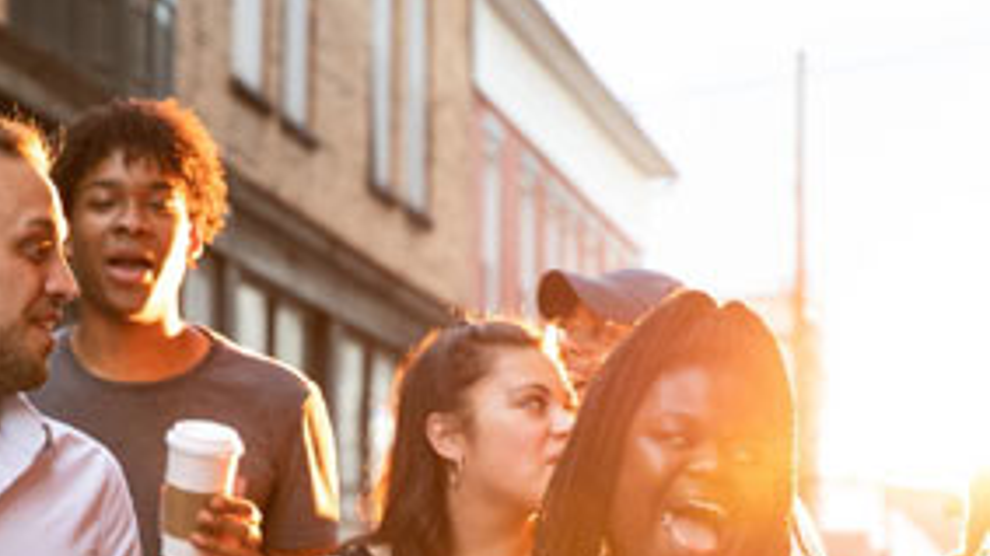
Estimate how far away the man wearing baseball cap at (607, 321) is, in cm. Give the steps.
Edge pixels: (535, 287), (683, 287)
Actual size ≈ 27.4 cm
Size in the image = 683 - 535 = 148 px
Focal length ≈ 2900 px
Distance = focal length × actual size / size in the image = 2900 × 27.4 / 148 = 536.9 cm
